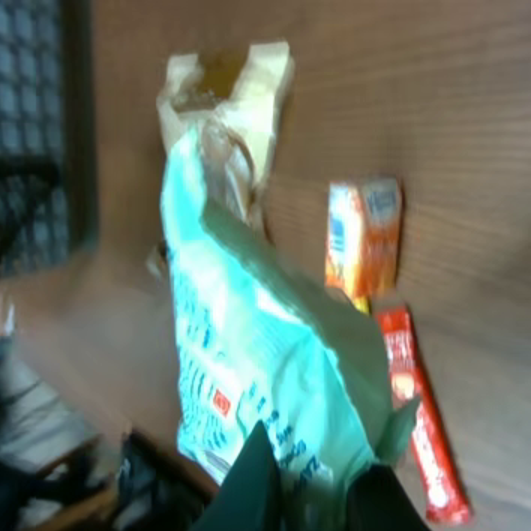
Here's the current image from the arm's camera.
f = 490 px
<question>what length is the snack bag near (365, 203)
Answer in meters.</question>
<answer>roughly 0.074 meters</answer>
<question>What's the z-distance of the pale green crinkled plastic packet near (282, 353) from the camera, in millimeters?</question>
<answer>roughly 86 millimeters</answer>
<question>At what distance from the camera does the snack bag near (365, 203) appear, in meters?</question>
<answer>roughly 0.301 meters</answer>
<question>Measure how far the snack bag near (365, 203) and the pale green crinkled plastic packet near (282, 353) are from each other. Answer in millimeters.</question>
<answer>roughly 224 millimeters</answer>
